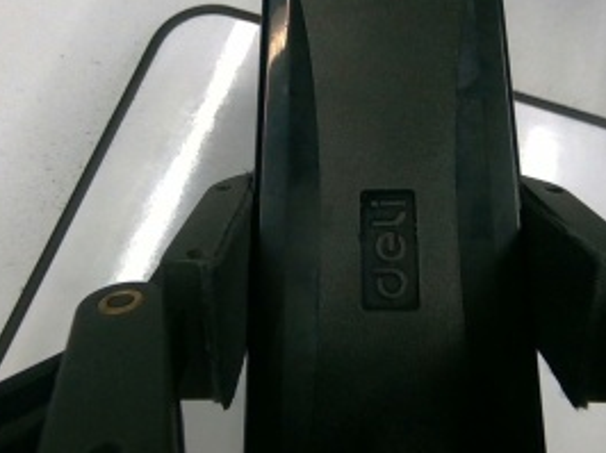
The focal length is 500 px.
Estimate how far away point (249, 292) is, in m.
0.079
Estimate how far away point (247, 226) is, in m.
0.080
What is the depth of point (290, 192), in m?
0.081
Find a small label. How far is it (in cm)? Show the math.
Location: (388, 208)
Opposite edges: (389, 192), (389, 308)
Size in pixels = 308 - 192 = 116 px
Physical size ≈ 1.8 cm
Depth = focal length · physical size / size in pixels = 500 · 1.8 / 116 = 7.8 cm
